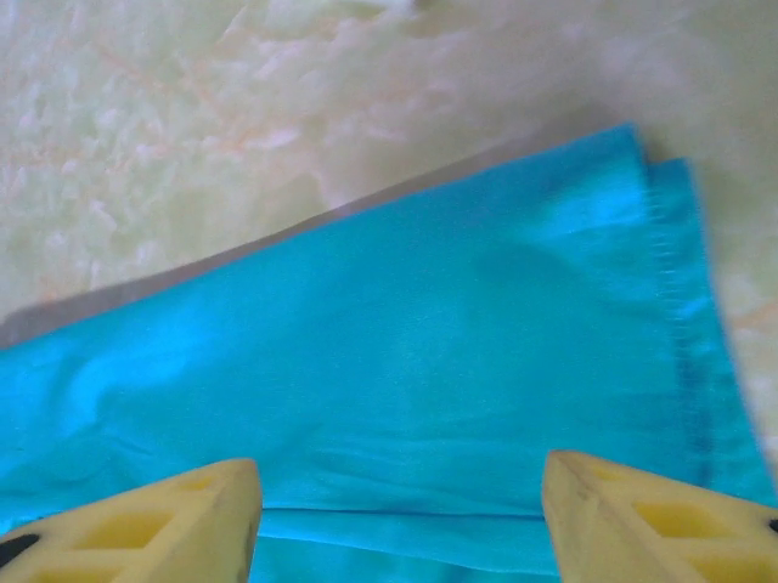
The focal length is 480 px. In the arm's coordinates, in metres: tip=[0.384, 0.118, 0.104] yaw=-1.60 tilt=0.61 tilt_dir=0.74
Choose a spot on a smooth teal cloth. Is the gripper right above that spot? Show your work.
Smooth teal cloth: at (401, 357)
Where the gripper would land: (503, 389)
Gap right in the image ≈ -0.038 m
Gap up in the image ≈ 0.011 m
Image right, in the arm's axes = (cos(yaw), sin(yaw)) = (cos(-1.60), sin(-1.60)) = (-0.029, -1.000)
Image up, in the arm's axes = (-sin(yaw), cos(yaw)) = (1.000, -0.029)
Move = gap right * image right + gap up * image up = -0.038 * (-0.029, -1.000) + 0.011 * (1.000, -0.029) = (0.012, 0.038) m
Target = tip + move = (0.384, 0.118) + (0.012, 0.038) = (0.396, 0.156) m
Distance to move = sqrt(0.012^2 + 0.038^2) = 0.040 m
Lined up (within 0.02 m)? 0.040 >= 0.02, so no
